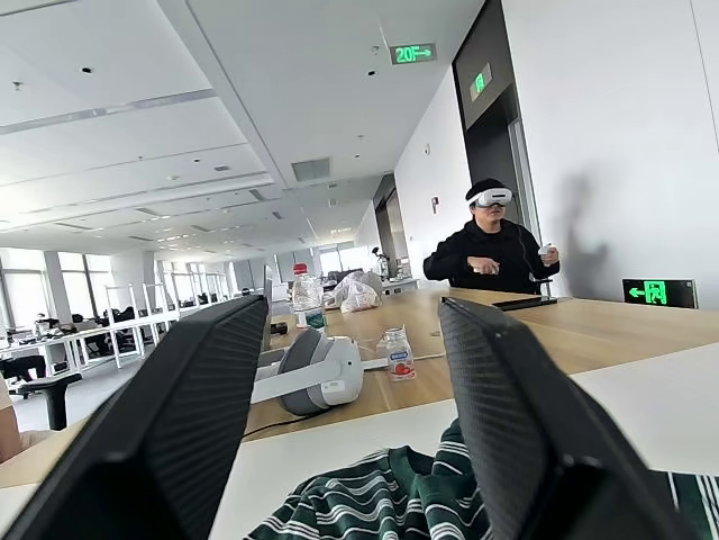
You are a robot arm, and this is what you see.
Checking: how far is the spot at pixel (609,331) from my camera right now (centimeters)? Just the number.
61.0
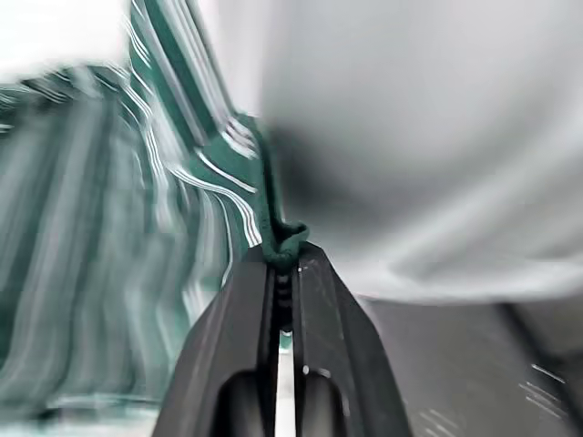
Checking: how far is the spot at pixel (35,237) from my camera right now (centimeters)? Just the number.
16.6
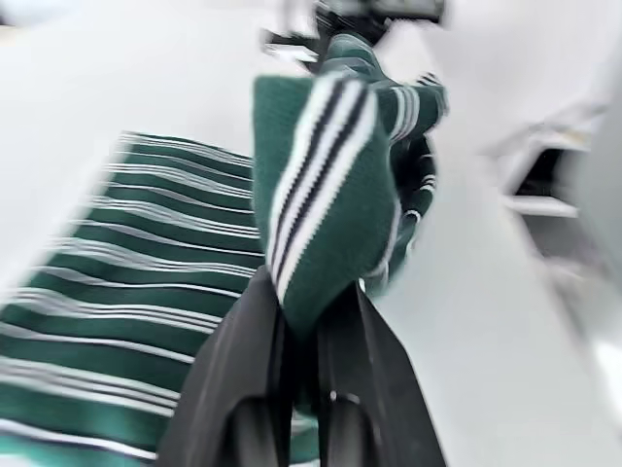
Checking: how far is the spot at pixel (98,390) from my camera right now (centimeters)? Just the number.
13.8
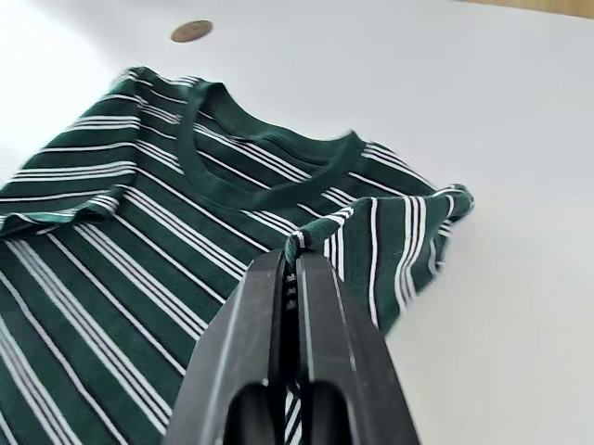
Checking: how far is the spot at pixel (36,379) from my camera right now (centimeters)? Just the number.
14.1
